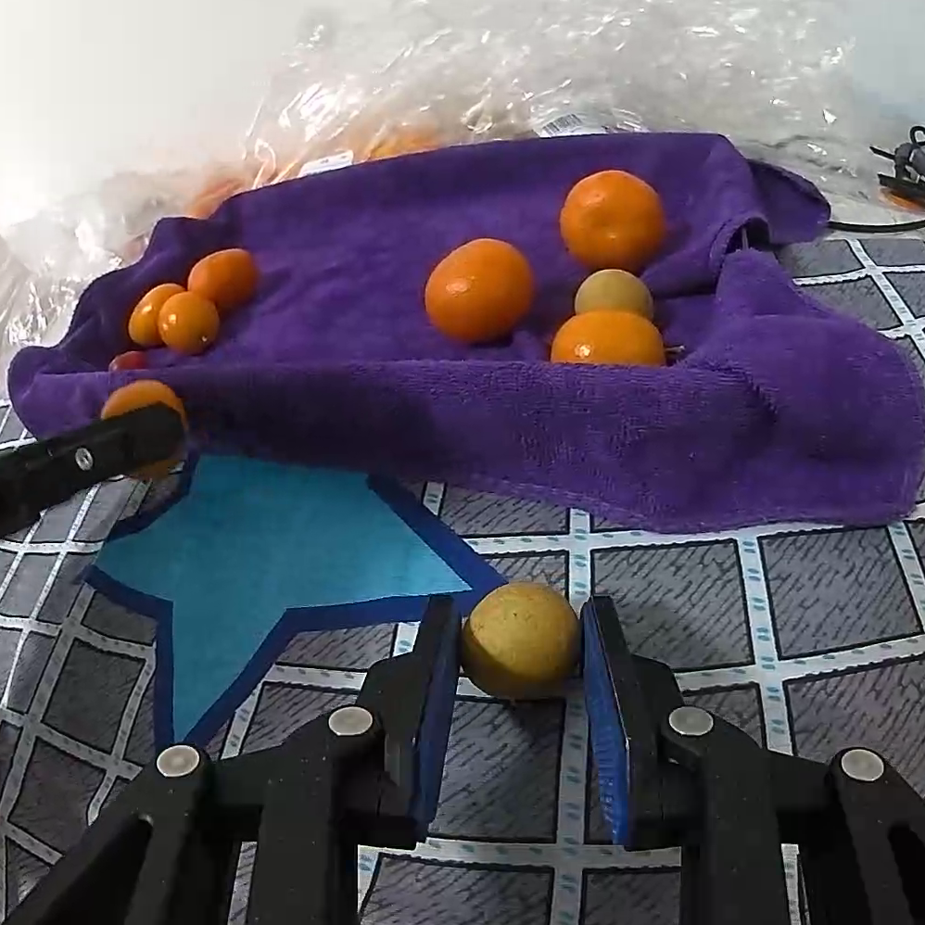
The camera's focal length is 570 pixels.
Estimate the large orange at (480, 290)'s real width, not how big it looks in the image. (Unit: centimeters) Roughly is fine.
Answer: I'd put it at 4 centimeters.
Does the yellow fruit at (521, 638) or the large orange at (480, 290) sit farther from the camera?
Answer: The more distant is the large orange.
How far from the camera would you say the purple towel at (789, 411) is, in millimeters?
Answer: The purple towel at (789, 411) sits about 123 millimeters away.
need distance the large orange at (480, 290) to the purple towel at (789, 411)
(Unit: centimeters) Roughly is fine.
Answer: Looks like 11 centimeters.
